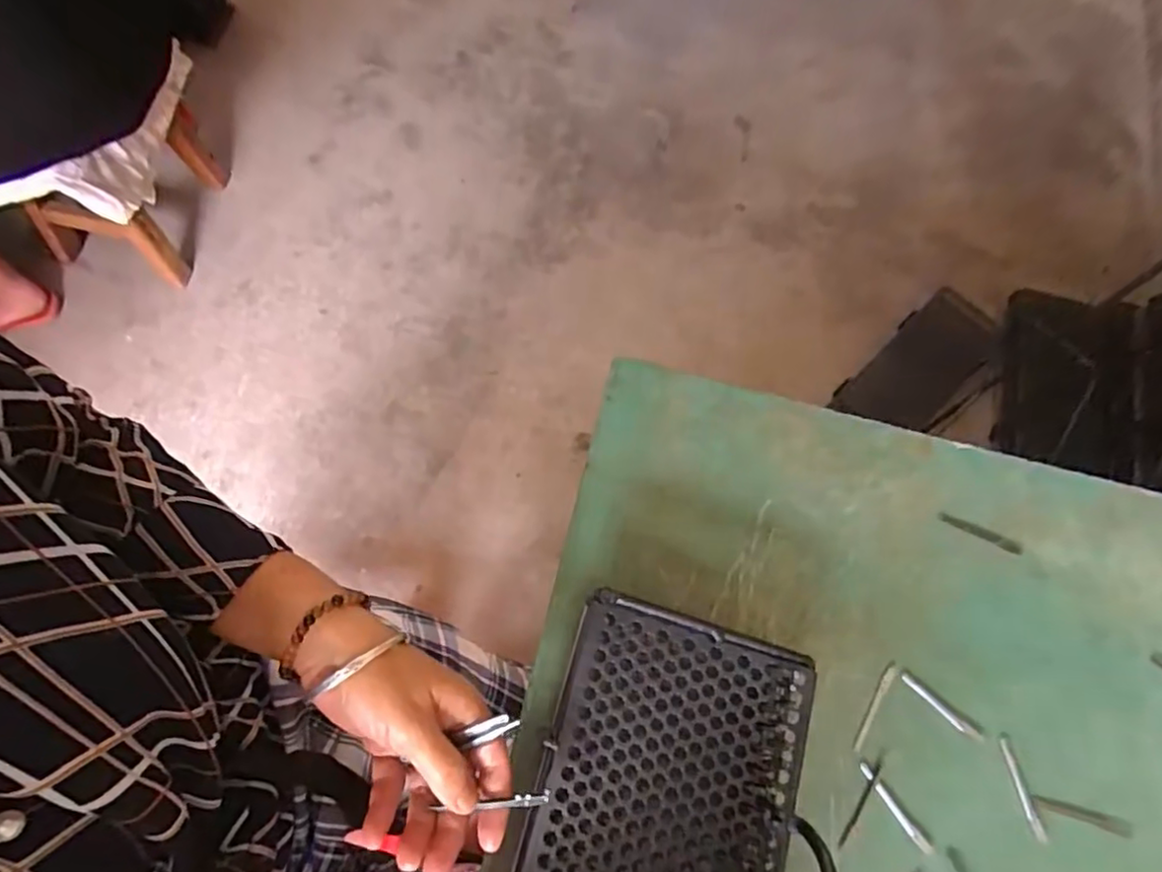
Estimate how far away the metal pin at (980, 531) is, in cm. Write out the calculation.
Endpoints: (939, 513), (1022, 552)
Actual span ≈ 7.2 cm
Span in the image = sqrt((1022 - 939)^2 + (552 - 513)^2) = 92 px
Focal length ≈ 630 px
Distance from the camera = focal length * actual span / span in the image = 630 * 7.2 / 92 = 49.3 cm
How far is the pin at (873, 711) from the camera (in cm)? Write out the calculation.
Endpoints: (895, 663), (853, 750)
Actual span ≈ 7.0 cm
Span in the image = sqrt((895 - 853)^2 + (750 - 663)^2) = 97 px
Distance from the camera = focal length * actual span / span in the image = 630 * 7.0 / 97 = 45.5 cm
